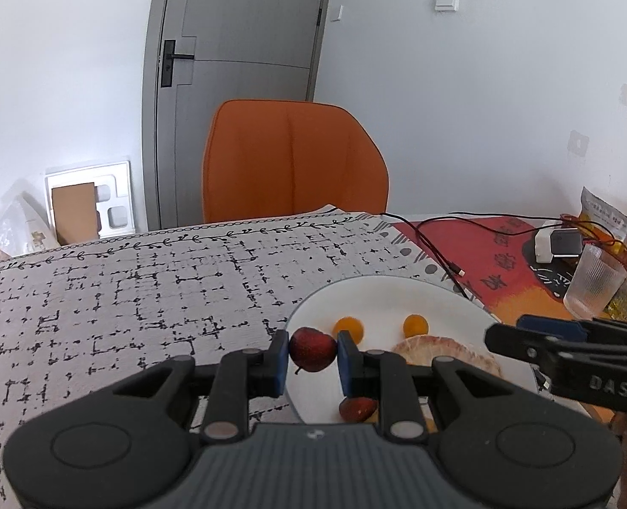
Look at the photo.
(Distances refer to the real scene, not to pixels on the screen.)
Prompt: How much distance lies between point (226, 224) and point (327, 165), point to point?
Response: Roughly 15.8 inches in a straight line.

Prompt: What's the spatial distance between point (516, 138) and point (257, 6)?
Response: Best guess: 51.7 inches.

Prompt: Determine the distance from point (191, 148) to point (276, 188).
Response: Around 38.2 inches, point to point.

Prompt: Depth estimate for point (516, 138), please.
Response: Somewhere near 27.2 inches.

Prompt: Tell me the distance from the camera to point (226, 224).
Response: Somewhere near 16.9 inches.

